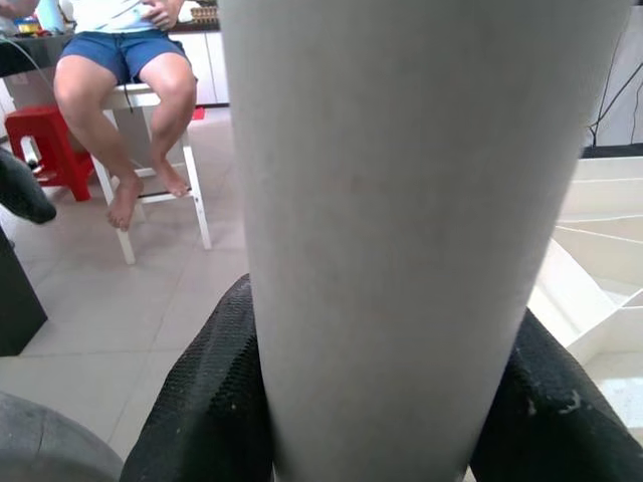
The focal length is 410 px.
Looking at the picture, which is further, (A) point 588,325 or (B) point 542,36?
(A) point 588,325

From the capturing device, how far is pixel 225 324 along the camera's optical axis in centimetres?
6.6

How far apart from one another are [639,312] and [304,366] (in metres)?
0.247

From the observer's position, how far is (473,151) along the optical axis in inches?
1.75

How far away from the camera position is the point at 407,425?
0.055m

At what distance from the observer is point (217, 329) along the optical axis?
6.6cm

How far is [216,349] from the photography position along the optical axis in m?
0.061

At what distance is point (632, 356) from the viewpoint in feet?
0.714

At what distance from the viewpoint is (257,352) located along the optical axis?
61 mm

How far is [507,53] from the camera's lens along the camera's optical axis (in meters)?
0.040

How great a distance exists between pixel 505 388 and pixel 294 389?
30mm

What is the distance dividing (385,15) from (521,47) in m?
0.014

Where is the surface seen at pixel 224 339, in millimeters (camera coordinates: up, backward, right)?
(-16, -63, -15)

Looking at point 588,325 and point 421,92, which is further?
point 588,325

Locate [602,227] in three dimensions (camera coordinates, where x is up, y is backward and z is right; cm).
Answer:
(0.4, -30.9, 21.5)

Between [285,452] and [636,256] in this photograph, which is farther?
[636,256]
